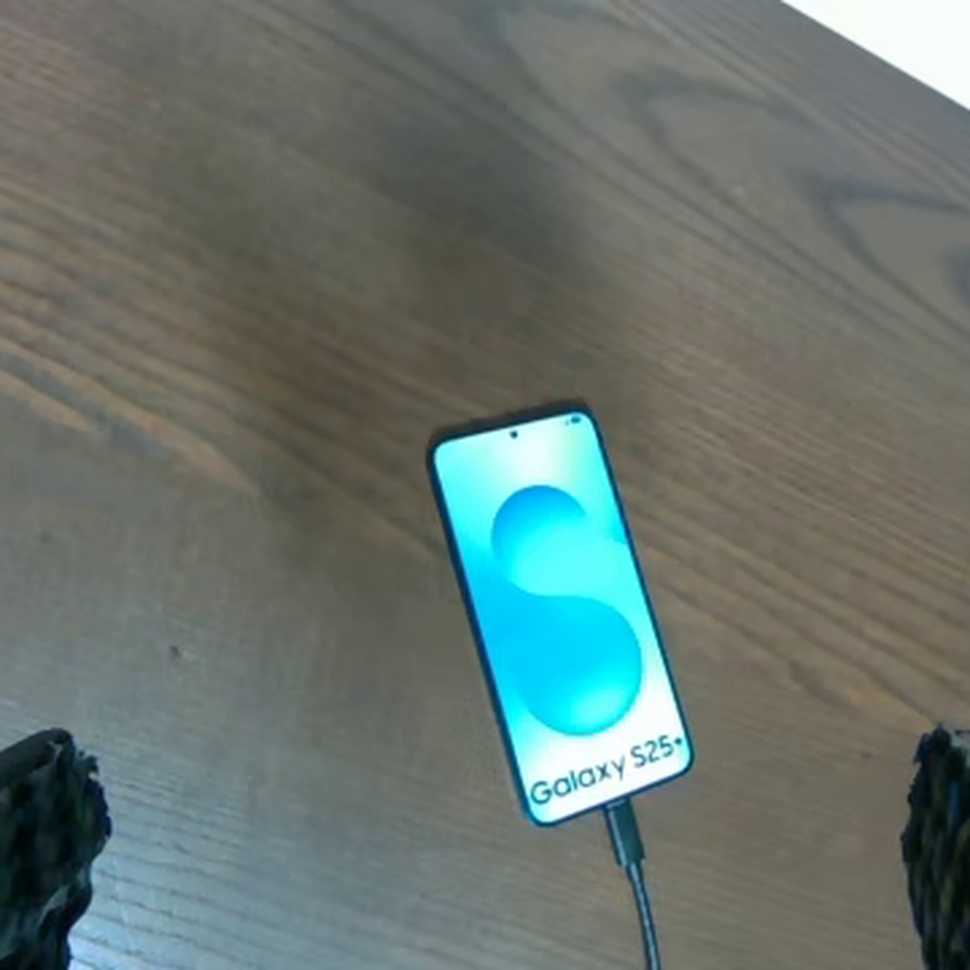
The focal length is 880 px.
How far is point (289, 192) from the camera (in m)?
0.362
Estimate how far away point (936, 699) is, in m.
0.411
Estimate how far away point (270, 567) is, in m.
0.330
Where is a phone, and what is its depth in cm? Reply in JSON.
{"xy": [534, 515], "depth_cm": 36.0}
